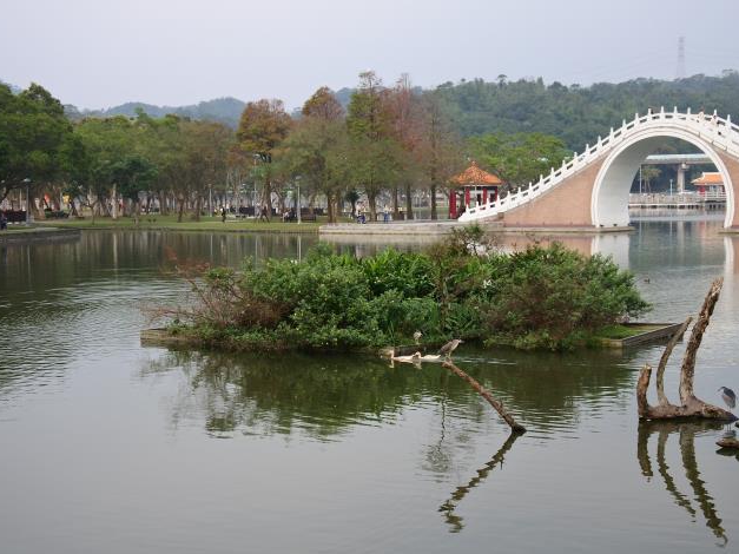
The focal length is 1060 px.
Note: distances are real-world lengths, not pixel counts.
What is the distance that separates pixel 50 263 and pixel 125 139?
39.0 m

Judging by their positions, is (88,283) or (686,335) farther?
(88,283)

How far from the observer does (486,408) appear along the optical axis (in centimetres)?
1376

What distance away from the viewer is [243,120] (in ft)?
239

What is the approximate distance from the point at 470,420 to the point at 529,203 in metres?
47.7

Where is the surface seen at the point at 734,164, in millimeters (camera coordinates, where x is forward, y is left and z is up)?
(49714, -17116, 5273)

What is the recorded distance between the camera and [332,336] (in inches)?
662

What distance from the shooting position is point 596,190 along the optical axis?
57.7m

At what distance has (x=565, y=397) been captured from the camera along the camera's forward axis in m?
14.2

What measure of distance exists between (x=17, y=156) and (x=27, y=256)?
49.7 ft

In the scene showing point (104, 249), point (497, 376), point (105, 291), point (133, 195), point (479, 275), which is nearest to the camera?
point (497, 376)

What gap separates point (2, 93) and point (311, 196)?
23.8 metres

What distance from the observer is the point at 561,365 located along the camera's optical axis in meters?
16.3

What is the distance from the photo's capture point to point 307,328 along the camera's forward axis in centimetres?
1700

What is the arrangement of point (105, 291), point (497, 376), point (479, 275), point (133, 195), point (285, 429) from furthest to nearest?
point (133, 195)
point (105, 291)
point (479, 275)
point (497, 376)
point (285, 429)

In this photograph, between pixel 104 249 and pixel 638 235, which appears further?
pixel 638 235

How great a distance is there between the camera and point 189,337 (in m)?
18.1

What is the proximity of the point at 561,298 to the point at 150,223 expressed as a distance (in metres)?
57.3

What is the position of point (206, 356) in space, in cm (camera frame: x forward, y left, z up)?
(1733, 266, -130)

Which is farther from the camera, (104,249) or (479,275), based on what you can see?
(104,249)

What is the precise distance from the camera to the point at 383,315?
17.4 meters

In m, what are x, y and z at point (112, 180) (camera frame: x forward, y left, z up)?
(70.38, 17.07, 6.38)

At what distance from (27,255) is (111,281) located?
13880 millimetres
